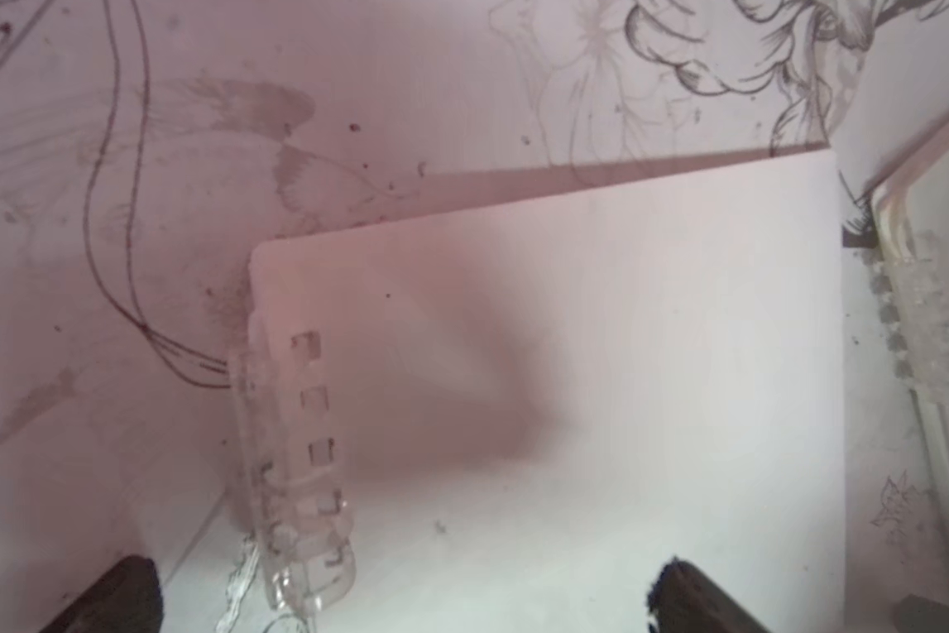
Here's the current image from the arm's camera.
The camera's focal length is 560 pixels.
Query: Estimate the sideways and vertical offset of the small cream notebook located at [577, 357] from the gripper's line of sight. I need it in cm. Round it. Say it as you would aloud.
Result: Right four centimetres and up two centimetres.
Query: fingertips to the small cream notebook located at [577, 357], forward component along the gripper's axis only (cm)? Round it. Say it as you would aloud.
Result: Four centimetres.
